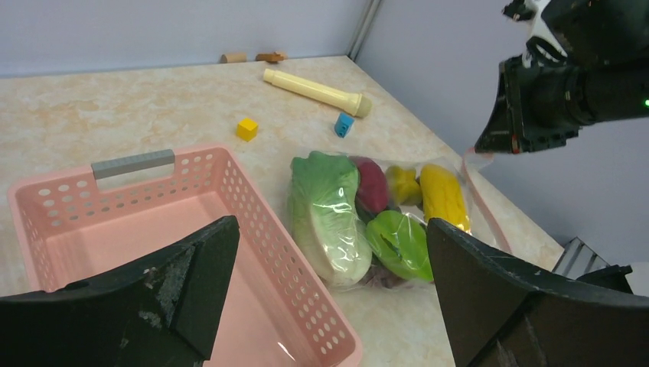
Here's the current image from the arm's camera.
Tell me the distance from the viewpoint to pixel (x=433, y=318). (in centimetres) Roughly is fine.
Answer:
Approximately 45 centimetres.
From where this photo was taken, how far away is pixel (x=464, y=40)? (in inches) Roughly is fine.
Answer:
Approximately 29 inches.
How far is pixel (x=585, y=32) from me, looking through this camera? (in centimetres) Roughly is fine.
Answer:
Approximately 23 centimetres.
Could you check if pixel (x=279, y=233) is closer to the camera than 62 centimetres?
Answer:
Yes.
